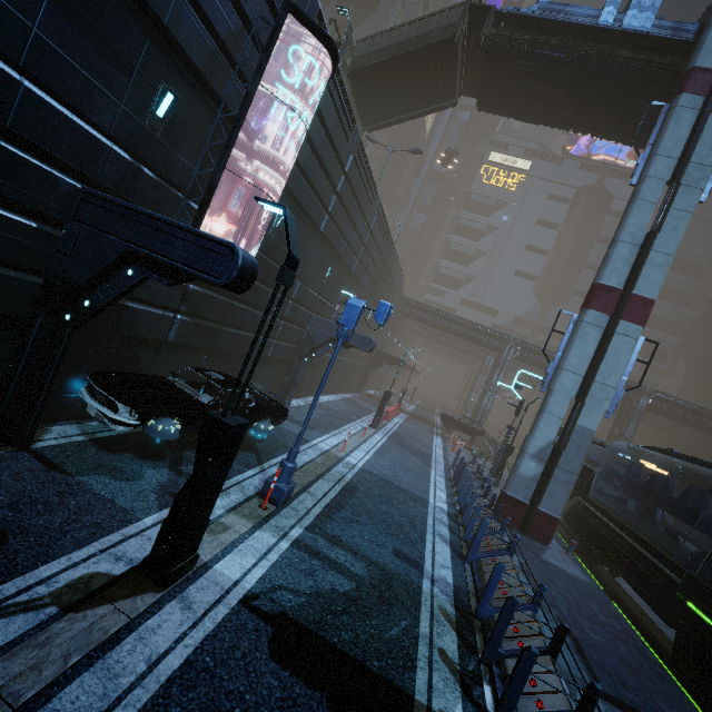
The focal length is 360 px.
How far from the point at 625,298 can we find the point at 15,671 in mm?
17642

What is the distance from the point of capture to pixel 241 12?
8070mm

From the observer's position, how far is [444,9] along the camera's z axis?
1777 cm

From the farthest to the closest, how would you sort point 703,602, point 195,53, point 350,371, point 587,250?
point 587,250
point 350,371
point 703,602
point 195,53

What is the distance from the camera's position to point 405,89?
2041 cm

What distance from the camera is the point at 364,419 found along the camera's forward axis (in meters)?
23.7

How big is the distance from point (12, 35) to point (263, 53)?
508cm

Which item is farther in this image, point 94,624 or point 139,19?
point 139,19

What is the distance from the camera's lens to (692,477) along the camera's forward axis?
43250mm

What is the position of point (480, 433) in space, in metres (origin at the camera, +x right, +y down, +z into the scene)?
(10.50, 6.54, 30.12)

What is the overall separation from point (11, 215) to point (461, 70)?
75.9ft

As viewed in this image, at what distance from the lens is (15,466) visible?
20.1ft

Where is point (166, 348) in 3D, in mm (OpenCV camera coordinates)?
(-5441, -207, 10211)

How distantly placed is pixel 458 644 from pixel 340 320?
6.73m

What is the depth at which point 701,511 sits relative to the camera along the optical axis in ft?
35.1

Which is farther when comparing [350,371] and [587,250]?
[587,250]

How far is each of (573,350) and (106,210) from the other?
15.2m

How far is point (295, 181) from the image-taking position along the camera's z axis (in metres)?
12.4

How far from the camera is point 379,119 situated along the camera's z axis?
73.5ft

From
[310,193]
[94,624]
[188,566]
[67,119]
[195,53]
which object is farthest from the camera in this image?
[310,193]

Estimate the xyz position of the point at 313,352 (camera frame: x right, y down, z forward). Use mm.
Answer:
(-2188, -199, 18188)

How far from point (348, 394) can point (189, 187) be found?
25838mm
